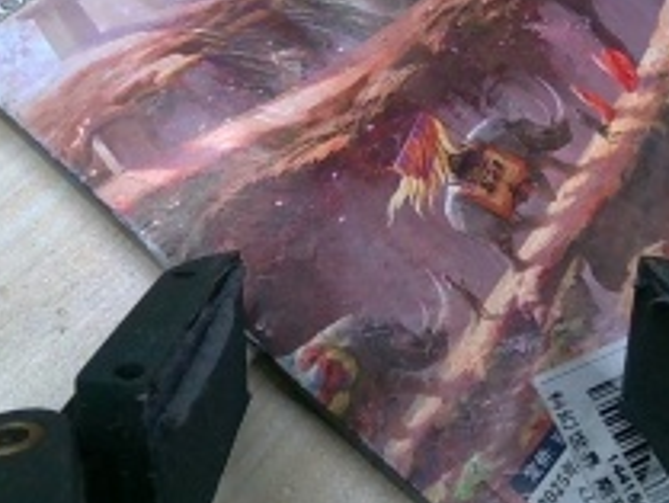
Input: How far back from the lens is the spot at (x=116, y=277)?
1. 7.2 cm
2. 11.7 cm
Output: 2.
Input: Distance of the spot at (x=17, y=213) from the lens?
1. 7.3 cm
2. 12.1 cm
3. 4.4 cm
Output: 2.
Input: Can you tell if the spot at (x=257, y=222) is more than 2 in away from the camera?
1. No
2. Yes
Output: 2.
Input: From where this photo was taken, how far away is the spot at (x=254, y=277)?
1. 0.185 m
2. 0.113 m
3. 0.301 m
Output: 2.
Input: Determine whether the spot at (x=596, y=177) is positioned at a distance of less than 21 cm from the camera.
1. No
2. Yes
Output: 2.
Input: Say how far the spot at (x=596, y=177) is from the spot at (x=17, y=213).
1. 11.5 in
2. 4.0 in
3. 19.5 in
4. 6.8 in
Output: 2.
